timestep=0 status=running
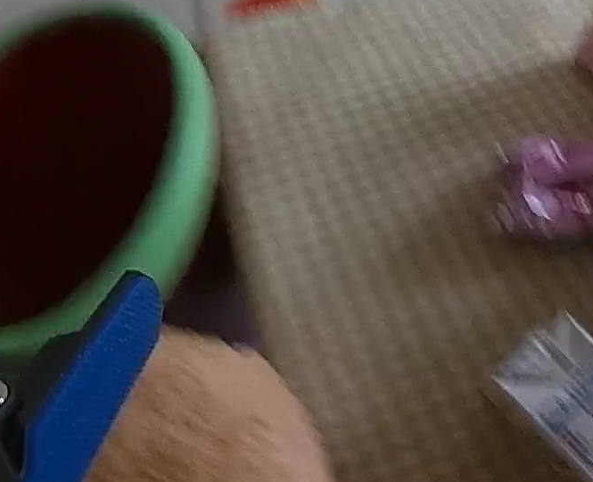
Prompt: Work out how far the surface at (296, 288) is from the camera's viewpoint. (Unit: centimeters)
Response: roughly 26.5 centimeters

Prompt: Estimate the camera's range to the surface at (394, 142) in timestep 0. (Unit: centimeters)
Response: roughly 29.4 centimeters

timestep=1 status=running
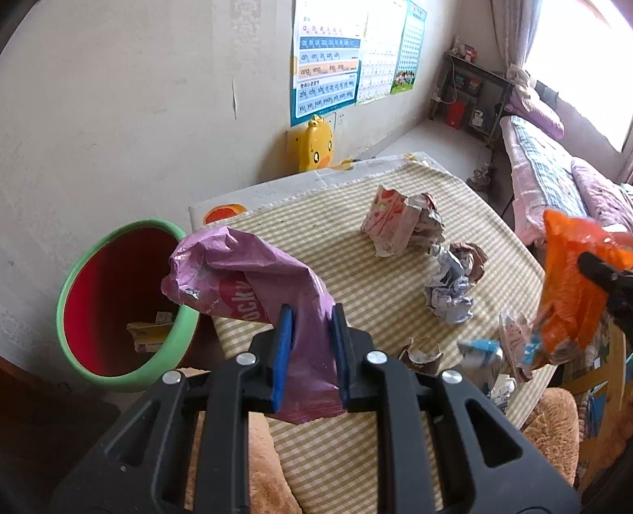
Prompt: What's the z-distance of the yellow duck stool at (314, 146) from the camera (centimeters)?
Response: roughly 69.5 centimeters

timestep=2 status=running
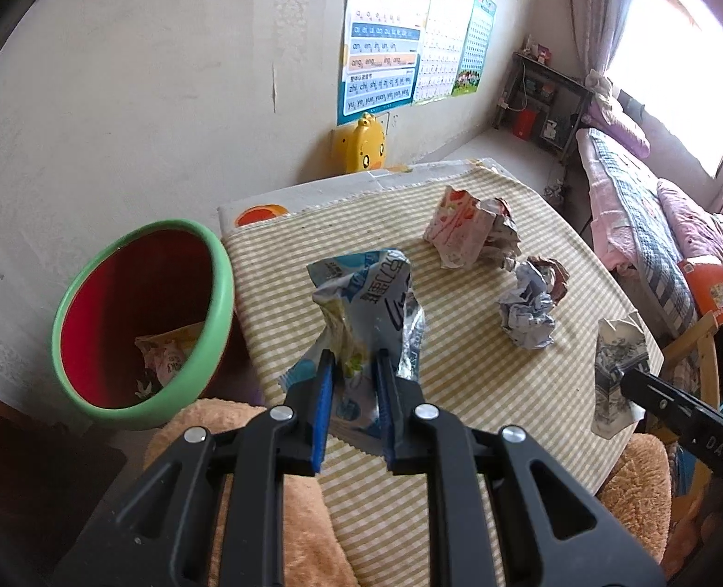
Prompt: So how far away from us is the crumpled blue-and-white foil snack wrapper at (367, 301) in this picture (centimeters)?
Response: roughly 11.3 centimeters

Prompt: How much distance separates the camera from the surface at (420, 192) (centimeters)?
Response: roughly 40.6 centimeters

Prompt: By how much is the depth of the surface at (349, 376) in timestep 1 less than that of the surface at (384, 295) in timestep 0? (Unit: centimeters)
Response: 18.5 centimeters

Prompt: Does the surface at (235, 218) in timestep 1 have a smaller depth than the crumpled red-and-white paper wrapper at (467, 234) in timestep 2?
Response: no

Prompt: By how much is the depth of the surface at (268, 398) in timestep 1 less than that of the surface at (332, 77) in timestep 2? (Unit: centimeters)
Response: 45.6 centimeters

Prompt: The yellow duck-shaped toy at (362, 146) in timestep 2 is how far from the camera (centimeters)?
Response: roughly 66.3 centimeters

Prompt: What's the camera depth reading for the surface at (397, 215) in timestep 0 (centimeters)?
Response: roughly 27.5 centimeters

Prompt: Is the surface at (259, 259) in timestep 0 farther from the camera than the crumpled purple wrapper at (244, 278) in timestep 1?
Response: yes

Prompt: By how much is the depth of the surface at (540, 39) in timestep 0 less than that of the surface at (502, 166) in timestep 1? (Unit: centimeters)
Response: 108.8 centimeters

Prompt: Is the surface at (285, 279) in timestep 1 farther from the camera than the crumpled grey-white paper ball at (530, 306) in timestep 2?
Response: no

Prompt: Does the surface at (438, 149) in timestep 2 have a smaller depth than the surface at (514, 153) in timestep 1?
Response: no

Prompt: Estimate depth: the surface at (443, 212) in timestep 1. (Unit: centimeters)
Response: roughly 40.4 centimeters

